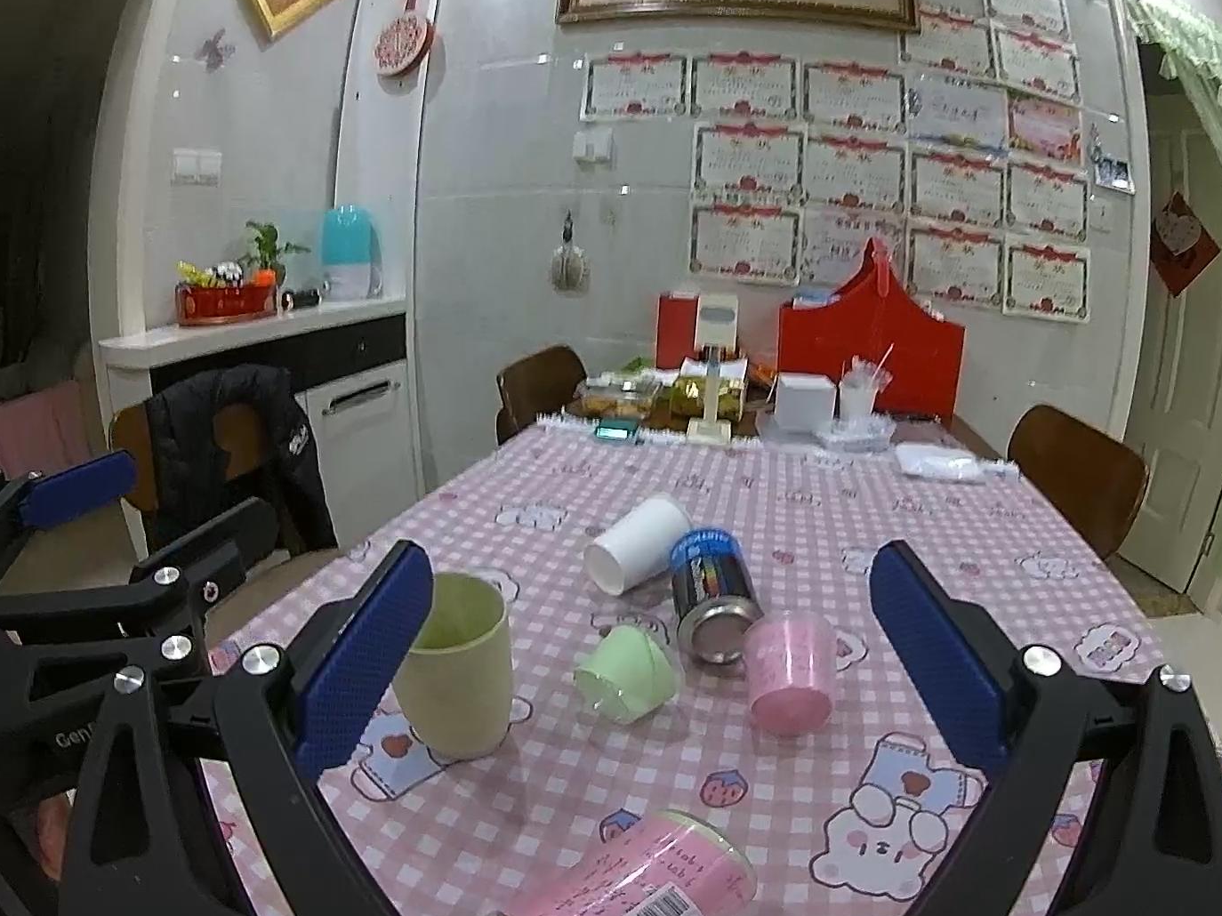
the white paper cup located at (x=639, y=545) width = 6.2 cm.
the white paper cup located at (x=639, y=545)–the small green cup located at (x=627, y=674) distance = 16.6 cm.
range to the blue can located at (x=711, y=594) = 37.5 cm.
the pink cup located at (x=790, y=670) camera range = 30.6 cm.
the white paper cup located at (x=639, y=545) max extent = 10.7 cm.
